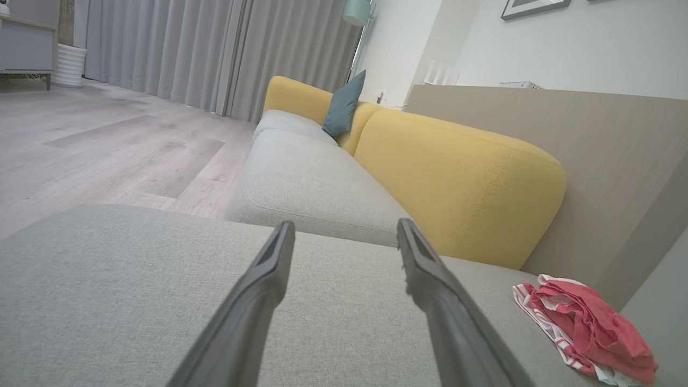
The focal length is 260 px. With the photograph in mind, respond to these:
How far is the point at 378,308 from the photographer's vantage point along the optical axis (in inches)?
13.42

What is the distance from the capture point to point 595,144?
73.4cm

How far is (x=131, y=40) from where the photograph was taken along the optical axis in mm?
2797

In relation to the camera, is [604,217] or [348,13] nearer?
[604,217]

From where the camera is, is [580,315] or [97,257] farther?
[580,315]

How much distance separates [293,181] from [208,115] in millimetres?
2877

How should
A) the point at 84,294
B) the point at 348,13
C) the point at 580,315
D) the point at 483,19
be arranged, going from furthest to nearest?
the point at 348,13 → the point at 483,19 → the point at 580,315 → the point at 84,294

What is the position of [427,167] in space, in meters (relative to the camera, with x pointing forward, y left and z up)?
(0.935, -0.298, 0.134)

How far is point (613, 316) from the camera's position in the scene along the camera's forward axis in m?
0.42

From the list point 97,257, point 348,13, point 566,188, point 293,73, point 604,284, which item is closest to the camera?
point 97,257

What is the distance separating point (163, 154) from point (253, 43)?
7.426 ft

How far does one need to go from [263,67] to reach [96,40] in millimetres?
1786

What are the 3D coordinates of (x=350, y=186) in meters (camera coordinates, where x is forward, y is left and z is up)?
(0.870, -0.023, 0.064)

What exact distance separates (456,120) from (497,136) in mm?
626

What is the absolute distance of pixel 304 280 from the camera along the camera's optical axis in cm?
34.9

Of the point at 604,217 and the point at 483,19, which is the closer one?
the point at 604,217

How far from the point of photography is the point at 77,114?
1.72 metres

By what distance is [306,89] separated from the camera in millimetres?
2683

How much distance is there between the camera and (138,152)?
4.821 feet

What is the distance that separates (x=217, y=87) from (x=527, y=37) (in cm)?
317.1

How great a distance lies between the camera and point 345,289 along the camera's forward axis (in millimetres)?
356

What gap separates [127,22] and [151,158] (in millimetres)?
2478

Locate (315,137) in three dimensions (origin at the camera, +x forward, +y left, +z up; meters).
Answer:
(1.699, 0.184, 0.442)
